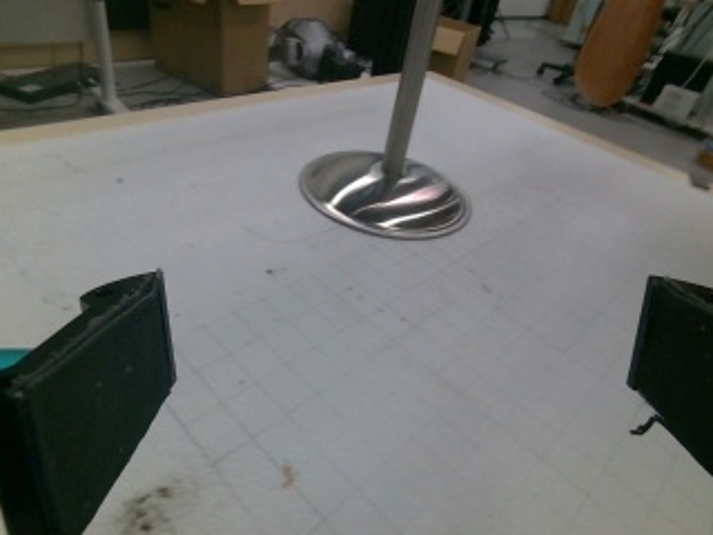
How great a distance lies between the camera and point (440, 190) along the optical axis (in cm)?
43.1

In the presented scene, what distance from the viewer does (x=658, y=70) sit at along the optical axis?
3.071 m

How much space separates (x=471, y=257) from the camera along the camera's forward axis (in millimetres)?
362

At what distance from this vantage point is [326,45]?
253.7 cm

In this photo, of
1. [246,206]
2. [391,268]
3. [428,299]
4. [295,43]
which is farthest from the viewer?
[295,43]

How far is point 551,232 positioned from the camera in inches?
16.29

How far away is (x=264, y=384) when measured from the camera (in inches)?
9.48

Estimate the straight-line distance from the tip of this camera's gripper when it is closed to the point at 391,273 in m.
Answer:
0.218

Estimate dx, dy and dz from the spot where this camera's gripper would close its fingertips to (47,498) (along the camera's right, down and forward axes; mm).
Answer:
(-44, 19, -58)

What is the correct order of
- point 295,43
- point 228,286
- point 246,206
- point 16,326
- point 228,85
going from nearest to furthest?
1. point 16,326
2. point 228,286
3. point 246,206
4. point 228,85
5. point 295,43

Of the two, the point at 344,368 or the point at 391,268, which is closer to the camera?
the point at 344,368

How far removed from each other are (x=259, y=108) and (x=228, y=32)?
1871 mm

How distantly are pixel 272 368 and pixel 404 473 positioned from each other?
8.3 centimetres

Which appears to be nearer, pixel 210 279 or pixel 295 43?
pixel 210 279

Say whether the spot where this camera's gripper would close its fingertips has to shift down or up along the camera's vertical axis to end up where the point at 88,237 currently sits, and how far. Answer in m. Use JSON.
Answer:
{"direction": "up", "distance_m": 0.027}

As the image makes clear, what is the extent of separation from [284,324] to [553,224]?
0.271 meters

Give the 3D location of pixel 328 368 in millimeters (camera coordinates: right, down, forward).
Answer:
(-15, 54, 256)

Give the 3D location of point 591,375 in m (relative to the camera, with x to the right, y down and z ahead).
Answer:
(0.137, 0.063, 0.283)

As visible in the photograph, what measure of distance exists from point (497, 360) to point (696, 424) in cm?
20.8

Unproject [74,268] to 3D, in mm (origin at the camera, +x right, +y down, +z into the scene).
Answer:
(-168, 1, 285)

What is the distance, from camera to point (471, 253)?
0.367m

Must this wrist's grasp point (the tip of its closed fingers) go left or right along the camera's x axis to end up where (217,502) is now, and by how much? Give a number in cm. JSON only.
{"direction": "left", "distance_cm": 6.4}

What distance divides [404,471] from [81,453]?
178 millimetres

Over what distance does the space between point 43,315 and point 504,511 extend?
0.812 ft

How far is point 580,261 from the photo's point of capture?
384mm

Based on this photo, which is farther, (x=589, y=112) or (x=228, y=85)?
(x=589, y=112)

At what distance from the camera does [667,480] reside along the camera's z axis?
0.235 m
